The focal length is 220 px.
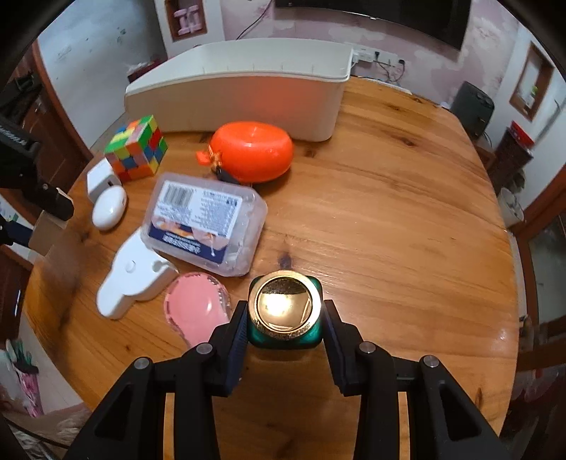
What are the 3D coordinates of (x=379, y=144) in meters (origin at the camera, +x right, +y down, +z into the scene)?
(0.114, -0.129, 0.227)

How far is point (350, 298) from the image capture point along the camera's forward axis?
0.498 ft

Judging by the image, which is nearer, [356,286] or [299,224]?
[356,286]

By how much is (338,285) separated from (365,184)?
0.11 metres

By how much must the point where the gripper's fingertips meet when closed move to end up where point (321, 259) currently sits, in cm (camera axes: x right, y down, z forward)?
(2.6, -3.0, 3.6)

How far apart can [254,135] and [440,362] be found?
7.59 inches

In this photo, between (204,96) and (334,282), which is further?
(204,96)

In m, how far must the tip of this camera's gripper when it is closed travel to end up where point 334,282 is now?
0.05

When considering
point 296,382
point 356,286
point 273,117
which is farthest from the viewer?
point 273,117

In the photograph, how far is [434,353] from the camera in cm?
12.9

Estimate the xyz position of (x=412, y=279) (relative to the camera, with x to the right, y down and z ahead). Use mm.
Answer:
(103, 24, 156)

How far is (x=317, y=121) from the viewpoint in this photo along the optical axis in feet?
0.63

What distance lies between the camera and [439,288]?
0.497 ft

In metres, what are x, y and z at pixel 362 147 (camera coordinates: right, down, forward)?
(0.089, -0.120, 0.223)

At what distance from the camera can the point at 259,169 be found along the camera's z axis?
0.531ft

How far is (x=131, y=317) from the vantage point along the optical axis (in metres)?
0.14

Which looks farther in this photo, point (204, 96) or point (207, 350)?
point (204, 96)

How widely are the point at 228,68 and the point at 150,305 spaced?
452 mm

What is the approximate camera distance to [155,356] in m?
0.13

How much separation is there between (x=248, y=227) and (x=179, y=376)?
0.314ft

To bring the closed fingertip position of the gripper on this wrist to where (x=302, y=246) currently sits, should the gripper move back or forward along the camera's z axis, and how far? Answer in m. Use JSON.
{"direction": "forward", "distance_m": 0.040}

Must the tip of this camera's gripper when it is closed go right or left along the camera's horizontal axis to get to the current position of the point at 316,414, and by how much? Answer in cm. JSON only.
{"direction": "right", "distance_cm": 2.0}

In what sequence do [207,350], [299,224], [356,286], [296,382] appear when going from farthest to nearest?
[299,224], [356,286], [296,382], [207,350]

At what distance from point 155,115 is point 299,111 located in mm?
196

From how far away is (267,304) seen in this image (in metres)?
0.10

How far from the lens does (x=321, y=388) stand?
0.409ft

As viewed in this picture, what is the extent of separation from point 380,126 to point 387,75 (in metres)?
1.21
